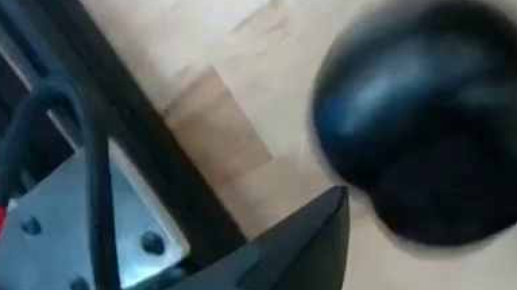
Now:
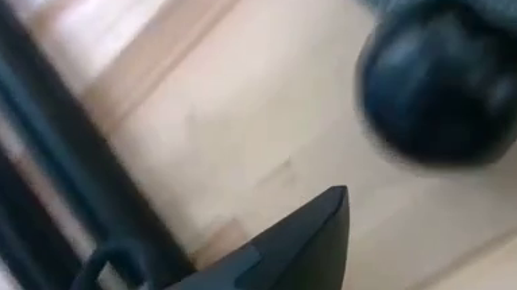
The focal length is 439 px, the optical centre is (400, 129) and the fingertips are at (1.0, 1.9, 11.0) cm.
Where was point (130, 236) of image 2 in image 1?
[76, 78]
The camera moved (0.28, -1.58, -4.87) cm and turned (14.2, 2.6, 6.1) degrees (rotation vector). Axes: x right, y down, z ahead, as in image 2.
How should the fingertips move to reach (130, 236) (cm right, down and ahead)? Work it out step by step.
Same point in image 1: (76, 78)
Lens distortion: small
With the camera's turn undone = (76, 78) rotated by (-14.2, -2.6, -6.1) degrees = (42, 225)
Parallax in x = 42 − 130 = -88 px
Pixels from centre = 42 − 400 = -358 px
Depth = (focal length × move right − pixels from centre × move ahead) ÷ parallax = (439 × 0.28 − (-358) × (-4.87)) ÷ (-88) = (122.92 − 1743.46) ÷ (-88) = -1620.54 ÷ (-88) = 18.4 cm
Right of the camera ≈ -11.5 cm
Down from the camera ≈ 4.5 cm
From the fingertips = (right, down, depth) − fingertips = (-11.5, 4.5, 18.4) − (1.0, 1.9, 11.0) = (-12.5, 2.6, 7.4) cm
Between the fingers? no
